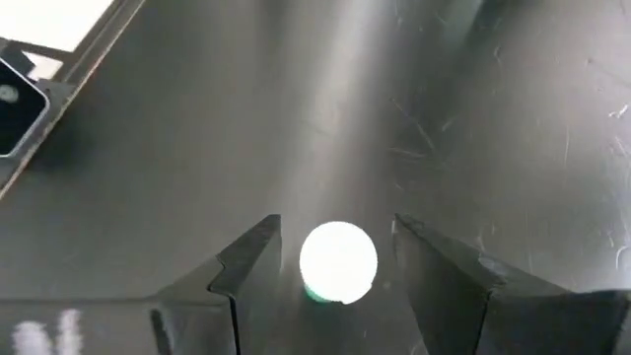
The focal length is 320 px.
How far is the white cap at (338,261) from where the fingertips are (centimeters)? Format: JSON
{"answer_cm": 1.2}
